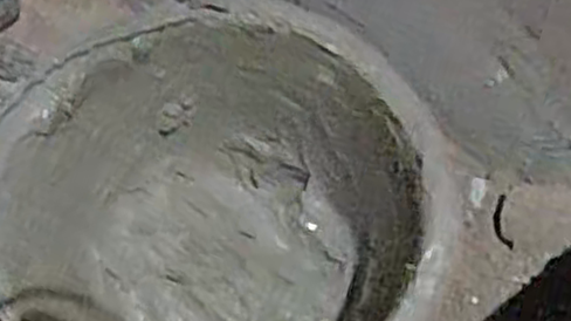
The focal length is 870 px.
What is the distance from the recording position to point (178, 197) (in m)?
0.611

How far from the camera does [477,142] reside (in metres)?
0.601

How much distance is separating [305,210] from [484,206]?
0.124 m

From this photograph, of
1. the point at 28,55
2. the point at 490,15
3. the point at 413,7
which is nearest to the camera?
the point at 490,15

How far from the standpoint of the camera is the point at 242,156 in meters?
0.610

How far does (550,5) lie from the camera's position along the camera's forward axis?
509mm

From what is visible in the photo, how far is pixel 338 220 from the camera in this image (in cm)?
58.9

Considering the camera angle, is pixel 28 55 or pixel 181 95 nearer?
pixel 181 95

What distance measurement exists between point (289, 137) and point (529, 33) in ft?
0.547

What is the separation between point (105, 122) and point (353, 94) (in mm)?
154

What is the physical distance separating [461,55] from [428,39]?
2.8 cm

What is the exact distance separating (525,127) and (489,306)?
118 mm

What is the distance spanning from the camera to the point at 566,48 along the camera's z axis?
1.686ft

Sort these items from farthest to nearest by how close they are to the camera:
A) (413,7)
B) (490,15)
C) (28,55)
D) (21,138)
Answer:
1. (28,55)
2. (413,7)
3. (490,15)
4. (21,138)

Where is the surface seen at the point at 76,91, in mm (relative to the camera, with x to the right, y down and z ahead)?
(-119, -39, 496)

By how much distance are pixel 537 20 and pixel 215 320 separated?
0.275 metres

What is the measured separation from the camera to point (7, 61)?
1.021 metres

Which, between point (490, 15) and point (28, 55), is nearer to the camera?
point (490, 15)

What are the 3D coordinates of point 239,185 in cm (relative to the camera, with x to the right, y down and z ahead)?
(-3.3, 1.8, 62.2)

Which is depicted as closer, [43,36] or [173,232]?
[173,232]

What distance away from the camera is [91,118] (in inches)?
20.63

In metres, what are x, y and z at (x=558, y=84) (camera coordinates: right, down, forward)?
(0.167, -0.046, 0.530)

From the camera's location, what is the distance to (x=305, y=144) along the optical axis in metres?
0.579
